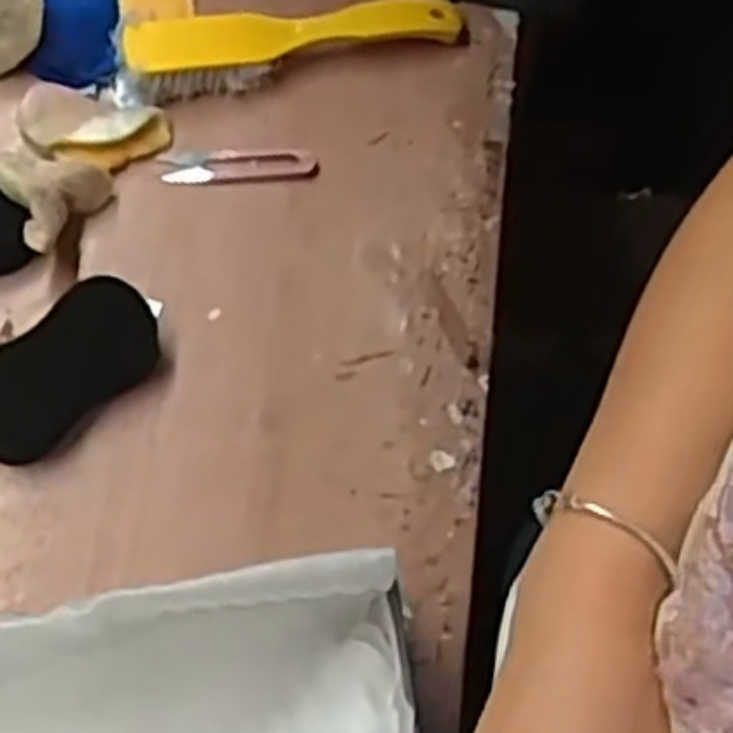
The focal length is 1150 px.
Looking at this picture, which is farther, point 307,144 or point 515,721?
point 307,144

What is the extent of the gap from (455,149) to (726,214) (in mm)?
360

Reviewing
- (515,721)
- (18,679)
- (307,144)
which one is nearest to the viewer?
(515,721)

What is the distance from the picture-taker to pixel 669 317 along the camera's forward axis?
0.430 metres

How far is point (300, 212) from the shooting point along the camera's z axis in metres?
0.747

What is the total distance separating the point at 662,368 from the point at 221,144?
0.411 m

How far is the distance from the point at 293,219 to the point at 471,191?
0.388ft

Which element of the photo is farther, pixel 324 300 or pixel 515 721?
pixel 324 300

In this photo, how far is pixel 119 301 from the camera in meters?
0.682

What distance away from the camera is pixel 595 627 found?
0.385 meters

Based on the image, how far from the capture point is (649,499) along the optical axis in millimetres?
407

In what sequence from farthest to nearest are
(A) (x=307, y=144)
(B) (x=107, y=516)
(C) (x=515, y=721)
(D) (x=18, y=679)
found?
(A) (x=307, y=144)
(B) (x=107, y=516)
(D) (x=18, y=679)
(C) (x=515, y=721)

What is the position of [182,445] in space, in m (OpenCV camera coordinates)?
(-0.113, 0.048, 0.692)

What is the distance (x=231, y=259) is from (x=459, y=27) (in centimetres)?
22.3

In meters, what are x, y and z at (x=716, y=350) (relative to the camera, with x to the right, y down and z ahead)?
(0.123, -0.005, 0.422)

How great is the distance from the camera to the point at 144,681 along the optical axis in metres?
0.596

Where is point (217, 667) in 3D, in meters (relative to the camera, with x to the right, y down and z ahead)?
(-0.080, 0.162, 0.608)

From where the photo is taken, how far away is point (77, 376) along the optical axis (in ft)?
2.236

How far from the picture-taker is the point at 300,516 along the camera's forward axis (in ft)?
2.261

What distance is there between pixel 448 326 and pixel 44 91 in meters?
0.305

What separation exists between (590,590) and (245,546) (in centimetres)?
33.0

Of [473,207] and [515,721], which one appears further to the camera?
[473,207]

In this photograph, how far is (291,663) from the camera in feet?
2.015
